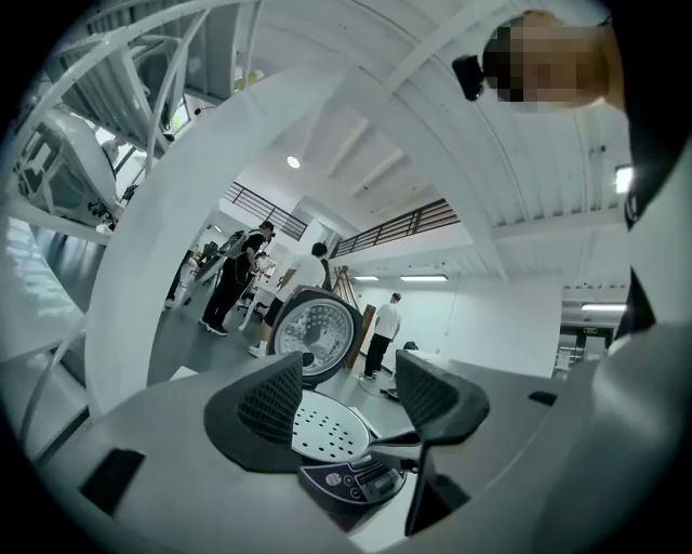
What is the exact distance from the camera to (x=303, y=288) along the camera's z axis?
37.5 centimetres

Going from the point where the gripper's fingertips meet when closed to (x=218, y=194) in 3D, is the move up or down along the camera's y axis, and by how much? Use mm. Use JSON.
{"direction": "up", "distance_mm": 416}

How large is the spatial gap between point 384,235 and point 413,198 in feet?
9.460

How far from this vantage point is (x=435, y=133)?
1.113 m

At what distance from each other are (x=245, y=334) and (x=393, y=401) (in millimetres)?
2399

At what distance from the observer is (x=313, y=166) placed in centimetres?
652.5

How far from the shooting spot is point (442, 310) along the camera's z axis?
3176 millimetres

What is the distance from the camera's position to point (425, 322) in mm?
3360

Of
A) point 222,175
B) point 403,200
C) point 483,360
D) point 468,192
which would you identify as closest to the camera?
point 222,175

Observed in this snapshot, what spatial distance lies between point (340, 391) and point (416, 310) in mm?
2659

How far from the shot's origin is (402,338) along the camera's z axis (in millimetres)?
3640

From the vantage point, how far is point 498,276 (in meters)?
2.435

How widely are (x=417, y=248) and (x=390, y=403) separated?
2.548 meters

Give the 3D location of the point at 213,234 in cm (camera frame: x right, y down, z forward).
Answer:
(-525.7, -153.2, 506.1)

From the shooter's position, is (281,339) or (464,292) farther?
(464,292)

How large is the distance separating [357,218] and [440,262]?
550.7 centimetres

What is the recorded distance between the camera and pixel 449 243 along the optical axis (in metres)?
2.254

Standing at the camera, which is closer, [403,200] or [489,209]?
[489,209]

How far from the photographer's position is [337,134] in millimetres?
4703

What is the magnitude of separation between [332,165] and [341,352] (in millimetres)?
7579

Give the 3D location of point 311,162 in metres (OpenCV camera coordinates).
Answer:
(-1.742, -5.005, 6.372)

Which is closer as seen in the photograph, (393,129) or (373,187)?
(393,129)

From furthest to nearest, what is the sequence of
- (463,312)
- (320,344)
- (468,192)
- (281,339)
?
(463,312) > (468,192) > (320,344) > (281,339)

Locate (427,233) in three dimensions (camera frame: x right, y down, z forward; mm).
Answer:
(1388, -741, 2735)

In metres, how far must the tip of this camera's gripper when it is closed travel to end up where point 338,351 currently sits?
0.412

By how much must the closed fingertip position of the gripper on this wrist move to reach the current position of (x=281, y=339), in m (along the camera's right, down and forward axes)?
(-0.178, 0.107, 0.258)

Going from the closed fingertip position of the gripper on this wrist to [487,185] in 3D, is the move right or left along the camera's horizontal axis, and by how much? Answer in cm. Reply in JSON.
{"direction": "right", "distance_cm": 144.1}
